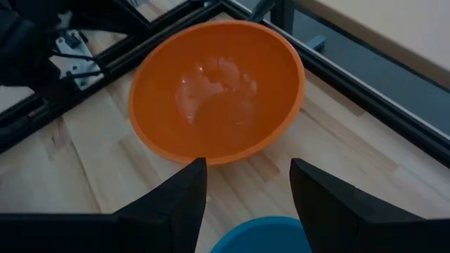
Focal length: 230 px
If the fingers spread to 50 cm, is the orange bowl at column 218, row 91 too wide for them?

No.

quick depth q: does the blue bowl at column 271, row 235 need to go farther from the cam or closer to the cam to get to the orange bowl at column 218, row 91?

Farther.

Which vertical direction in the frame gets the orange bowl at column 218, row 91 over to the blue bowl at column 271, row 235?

Down.

